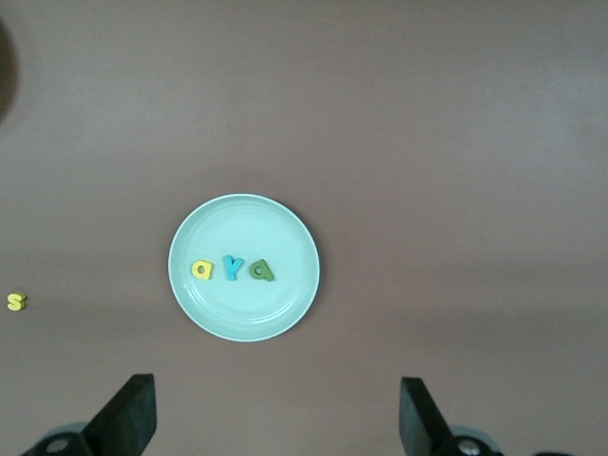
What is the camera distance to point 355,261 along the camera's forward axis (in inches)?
21.98

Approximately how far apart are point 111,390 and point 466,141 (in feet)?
1.99

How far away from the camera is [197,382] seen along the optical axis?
1.962 ft

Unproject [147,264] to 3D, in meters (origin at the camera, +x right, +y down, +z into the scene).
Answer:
(-0.216, 0.051, 0.576)

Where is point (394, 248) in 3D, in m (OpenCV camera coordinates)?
(0.120, 0.027, 0.553)

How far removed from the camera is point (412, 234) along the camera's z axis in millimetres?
549

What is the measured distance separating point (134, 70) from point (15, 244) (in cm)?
29.4

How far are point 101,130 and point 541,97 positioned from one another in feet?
1.86

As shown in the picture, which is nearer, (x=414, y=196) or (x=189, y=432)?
(x=414, y=196)

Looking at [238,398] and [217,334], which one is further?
[238,398]

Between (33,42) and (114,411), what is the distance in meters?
0.59

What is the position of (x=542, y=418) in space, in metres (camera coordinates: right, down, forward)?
(0.337, 0.269, 0.575)

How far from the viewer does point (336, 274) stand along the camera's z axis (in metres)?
0.56

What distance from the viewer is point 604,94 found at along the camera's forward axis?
1.679 feet

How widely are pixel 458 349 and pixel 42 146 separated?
2.060ft

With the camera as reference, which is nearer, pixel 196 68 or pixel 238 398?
pixel 196 68

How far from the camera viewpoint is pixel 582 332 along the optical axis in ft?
1.82

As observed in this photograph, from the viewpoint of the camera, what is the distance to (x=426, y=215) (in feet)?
1.79

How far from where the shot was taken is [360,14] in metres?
0.51

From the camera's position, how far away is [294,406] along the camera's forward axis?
595 mm

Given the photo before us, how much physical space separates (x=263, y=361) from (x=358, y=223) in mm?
236
